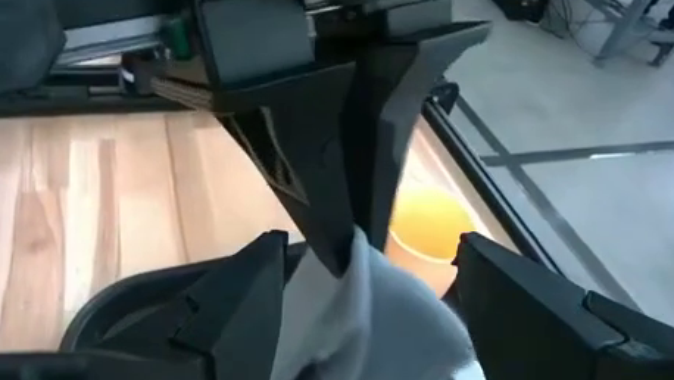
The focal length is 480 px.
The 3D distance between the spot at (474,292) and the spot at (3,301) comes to 41 centimetres.
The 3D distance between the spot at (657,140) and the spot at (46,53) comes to 316 centimetres.
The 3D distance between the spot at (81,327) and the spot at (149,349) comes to 35 centimetres.
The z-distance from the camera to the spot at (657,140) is 264 centimetres.
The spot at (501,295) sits 8 centimetres from the camera.
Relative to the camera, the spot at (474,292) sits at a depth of 9 centimetres.
